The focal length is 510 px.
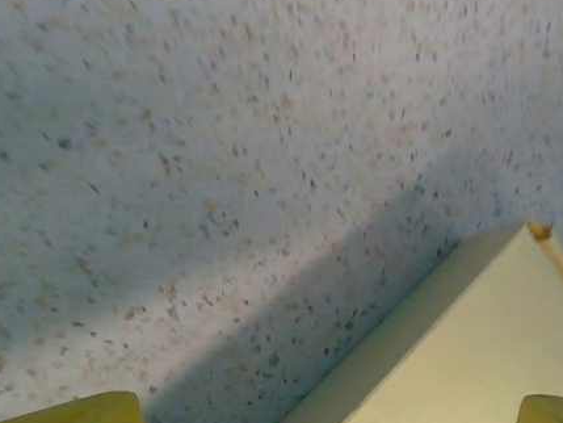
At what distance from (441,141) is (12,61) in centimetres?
14.8

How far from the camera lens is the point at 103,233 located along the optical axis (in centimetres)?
15.0

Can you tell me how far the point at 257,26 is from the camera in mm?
177

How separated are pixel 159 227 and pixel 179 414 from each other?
5.5cm

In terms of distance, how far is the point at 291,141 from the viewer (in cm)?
17.6

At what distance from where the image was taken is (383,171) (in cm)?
18.8

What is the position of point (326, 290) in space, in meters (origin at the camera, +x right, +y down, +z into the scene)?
(0.015, 0.027, 0.173)

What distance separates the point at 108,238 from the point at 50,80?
47 millimetres

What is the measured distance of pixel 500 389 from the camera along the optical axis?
14.2 centimetres

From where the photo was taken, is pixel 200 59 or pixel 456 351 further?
pixel 200 59

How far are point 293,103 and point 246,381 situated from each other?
94mm

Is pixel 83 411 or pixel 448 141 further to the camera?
pixel 448 141

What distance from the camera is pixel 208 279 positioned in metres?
0.159

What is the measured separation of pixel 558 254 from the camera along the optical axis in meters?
0.159

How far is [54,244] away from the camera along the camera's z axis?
145 mm

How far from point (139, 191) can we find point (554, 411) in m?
0.122

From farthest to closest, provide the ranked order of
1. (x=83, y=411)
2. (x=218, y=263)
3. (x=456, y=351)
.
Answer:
1. (x=218, y=263)
2. (x=456, y=351)
3. (x=83, y=411)

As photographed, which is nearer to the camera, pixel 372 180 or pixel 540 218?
pixel 372 180

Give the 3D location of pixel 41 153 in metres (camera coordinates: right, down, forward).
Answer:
(-0.066, -0.016, 0.147)

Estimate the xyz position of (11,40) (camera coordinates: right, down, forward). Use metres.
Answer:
(-0.075, -0.047, 0.148)

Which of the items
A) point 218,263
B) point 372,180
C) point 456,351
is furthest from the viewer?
point 372,180

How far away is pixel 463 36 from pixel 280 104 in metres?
0.092

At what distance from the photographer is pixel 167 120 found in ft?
0.529
